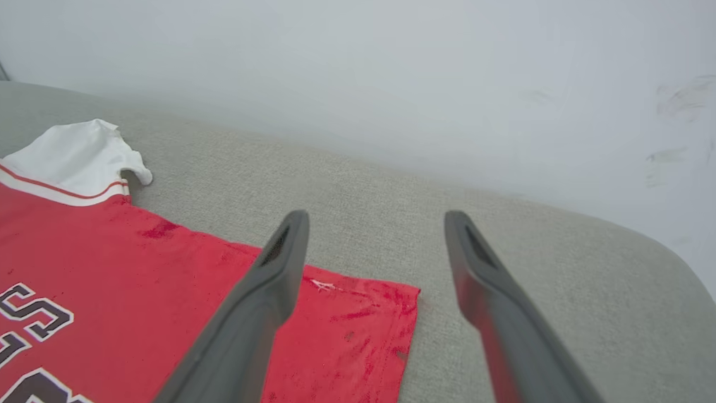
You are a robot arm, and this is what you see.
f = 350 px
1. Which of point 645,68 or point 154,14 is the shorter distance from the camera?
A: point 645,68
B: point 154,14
A: point 645,68
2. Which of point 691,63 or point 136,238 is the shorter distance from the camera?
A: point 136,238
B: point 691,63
A: point 136,238
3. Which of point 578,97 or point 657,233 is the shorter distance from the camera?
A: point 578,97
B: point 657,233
A: point 578,97
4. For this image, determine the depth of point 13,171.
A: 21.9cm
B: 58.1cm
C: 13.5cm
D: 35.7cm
D: 35.7cm
